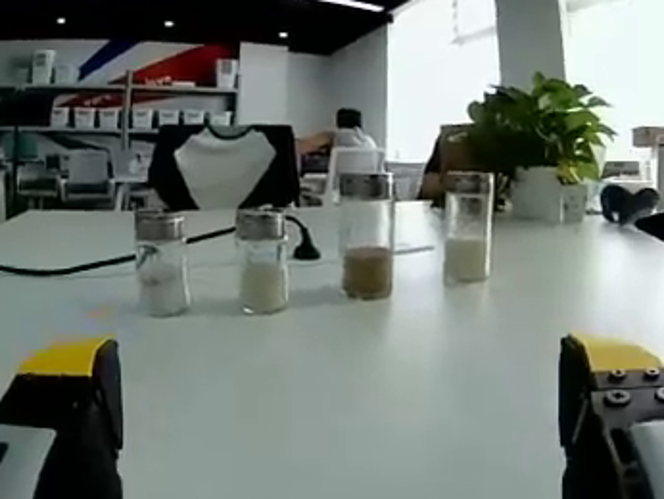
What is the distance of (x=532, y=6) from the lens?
2.293 m

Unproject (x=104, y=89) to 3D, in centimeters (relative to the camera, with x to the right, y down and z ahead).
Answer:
(-287.0, -184.4, 414.4)

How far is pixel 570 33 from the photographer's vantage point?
2107 mm

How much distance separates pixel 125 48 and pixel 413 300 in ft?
17.968

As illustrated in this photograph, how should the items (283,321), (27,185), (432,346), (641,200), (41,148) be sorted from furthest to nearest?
(41,148)
(27,185)
(641,200)
(283,321)
(432,346)

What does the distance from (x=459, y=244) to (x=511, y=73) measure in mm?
2820

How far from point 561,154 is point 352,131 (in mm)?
2101

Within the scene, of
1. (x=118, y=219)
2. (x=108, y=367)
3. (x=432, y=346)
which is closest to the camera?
(x=108, y=367)

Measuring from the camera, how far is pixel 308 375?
0.824 ft

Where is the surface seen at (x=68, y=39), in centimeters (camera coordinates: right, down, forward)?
(-354.1, -253.3, 391.9)

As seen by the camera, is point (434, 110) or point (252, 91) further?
point (252, 91)

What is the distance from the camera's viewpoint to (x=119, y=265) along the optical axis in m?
0.466

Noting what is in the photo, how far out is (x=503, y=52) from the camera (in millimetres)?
2648

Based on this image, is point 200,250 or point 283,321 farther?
point 200,250

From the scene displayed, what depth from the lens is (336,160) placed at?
258.9 cm

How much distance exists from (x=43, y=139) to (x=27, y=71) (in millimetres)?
933

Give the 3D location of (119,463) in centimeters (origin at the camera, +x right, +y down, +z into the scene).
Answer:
(-9.5, 10.4, 14.8)

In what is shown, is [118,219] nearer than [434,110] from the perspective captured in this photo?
Yes

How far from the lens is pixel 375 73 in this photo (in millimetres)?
4368

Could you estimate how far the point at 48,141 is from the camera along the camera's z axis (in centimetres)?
394.8

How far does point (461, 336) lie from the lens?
0.986 ft

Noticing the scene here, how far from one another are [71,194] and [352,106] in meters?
3.533

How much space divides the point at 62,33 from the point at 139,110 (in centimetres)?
166.4
